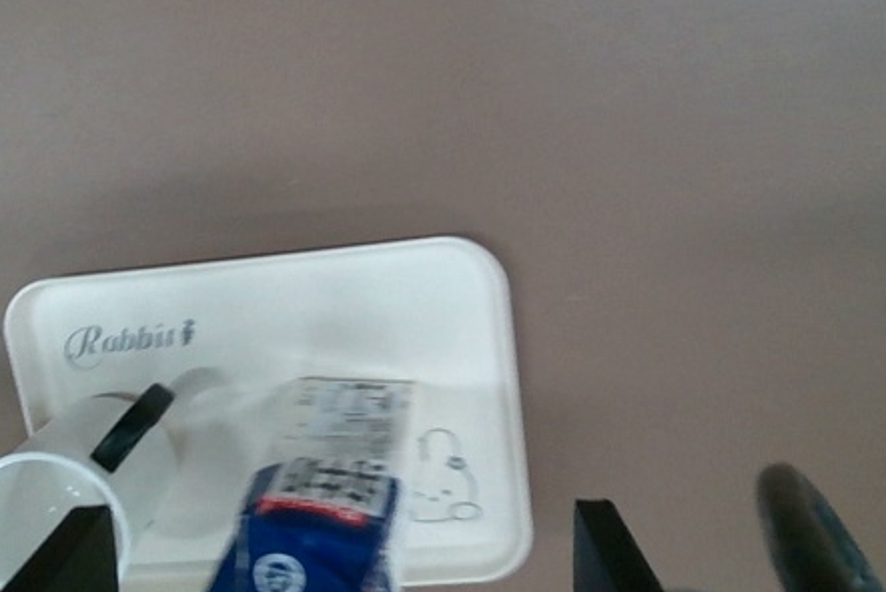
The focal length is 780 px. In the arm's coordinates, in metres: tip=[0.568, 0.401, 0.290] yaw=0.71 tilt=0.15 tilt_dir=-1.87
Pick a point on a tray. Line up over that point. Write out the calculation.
Tray: pixel (353, 291)
Spot straight below the gripper: (437, 236)
Error right in the picture ≈ -0.050 m
Error up in the picture ≈ -0.034 m
Picture right, in the arm's axes = (cos(yaw), sin(yaw)) = (cos(0.71), sin(0.71)) = (0.758, 0.652)
Picture up, in the arm's axes = (-sin(yaw), cos(yaw)) = (-0.652, 0.758)
Move = error right · picture right + error up · picture up = -0.050 · (0.758, 0.652) + (-0.034) · (-0.652, 0.758) = (-0.016, -0.058) m
Target = tip + move = (0.568, 0.401) + (-0.016, -0.058) = (0.552, 0.343) m
Length of the move = √((-0.016)² + (-0.058)²) = 0.060 m
Lined up before the move (within 0.02 m)? 0.060 ≥ 0.02, so no
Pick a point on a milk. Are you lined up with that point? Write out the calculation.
Milk: pixel (313, 570)
Spot straight below the gripper: (437, 236)
Error right in the picture ≈ -0.034 m
Error up in the picture ≈ -0.092 m
Picture right, in the arm's axes = (cos(yaw), sin(yaw)) = (cos(0.71), sin(0.71)) = (0.758, 0.652)
Picture up, in the arm's axes = (-sin(yaw), cos(yaw)) = (-0.652, 0.758)
Move = error right · picture right + error up · picture up = -0.034 · (0.758, 0.652) + (-0.092) · (-0.652, 0.758) = (0.034, -0.092) m
Target = tip + move = (0.568, 0.401) + (0.034, -0.092) = (0.602, 0.309) m
Length of the move = √(0.034² + (-0.092)²) = 0.098 m
Lined up (within 0.02 m)? 0.098 ≥ 0.02, so no
